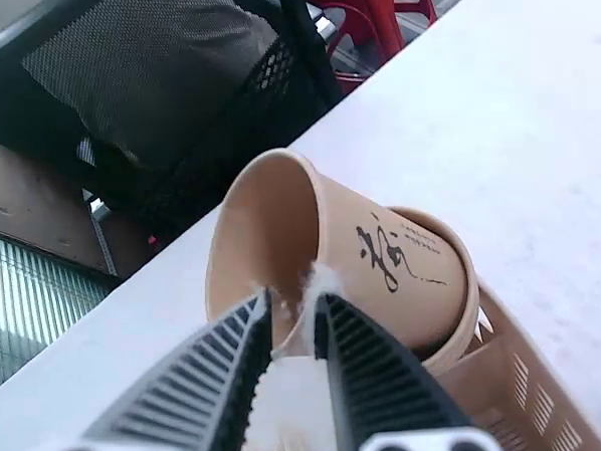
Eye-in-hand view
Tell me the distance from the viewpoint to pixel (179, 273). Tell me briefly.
Maybe 497 millimetres.
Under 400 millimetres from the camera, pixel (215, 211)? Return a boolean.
false
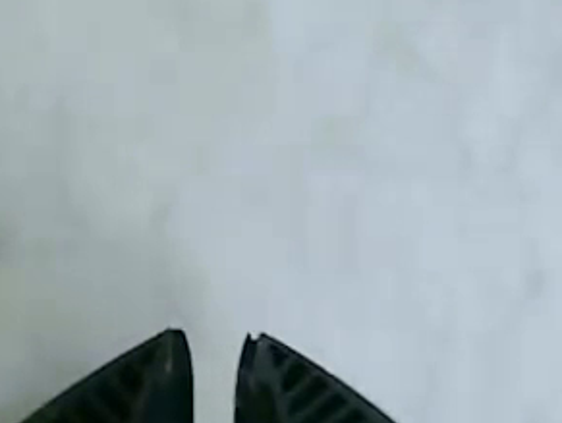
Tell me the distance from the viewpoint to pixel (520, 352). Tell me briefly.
Maybe 173 millimetres.
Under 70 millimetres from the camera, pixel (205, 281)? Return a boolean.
false
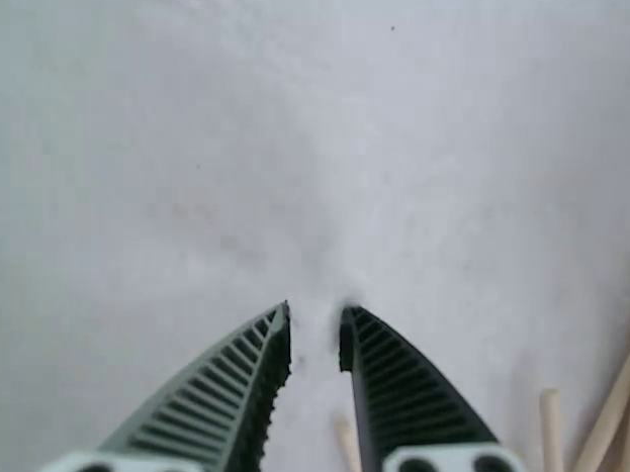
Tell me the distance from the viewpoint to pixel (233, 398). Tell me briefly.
Maybe 94 millimetres.
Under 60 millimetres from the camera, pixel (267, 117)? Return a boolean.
false
